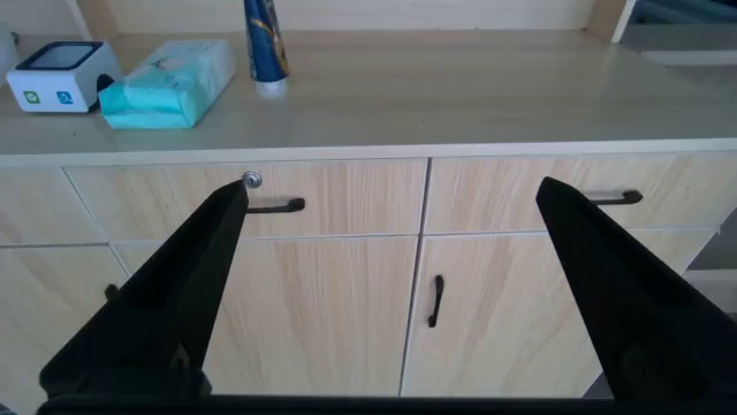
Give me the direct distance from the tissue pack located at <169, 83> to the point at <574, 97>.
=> 22 in
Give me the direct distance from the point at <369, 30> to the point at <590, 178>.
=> 22 in
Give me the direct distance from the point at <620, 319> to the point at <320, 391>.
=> 36 in
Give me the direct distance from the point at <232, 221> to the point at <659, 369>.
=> 4 in
